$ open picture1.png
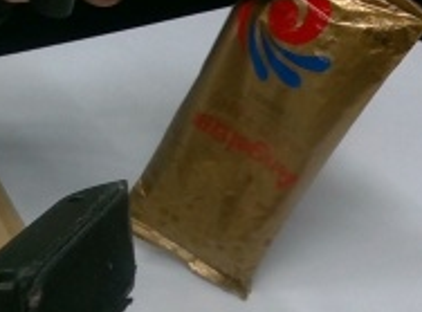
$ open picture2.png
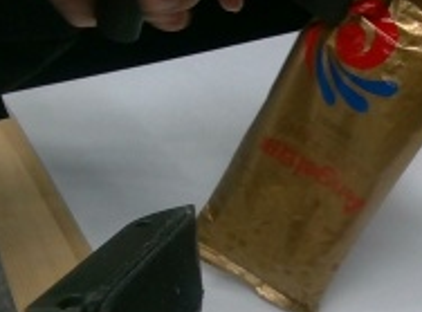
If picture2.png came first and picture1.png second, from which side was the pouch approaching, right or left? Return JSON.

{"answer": "right"}

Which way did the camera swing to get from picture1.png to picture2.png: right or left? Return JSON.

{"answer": "left"}

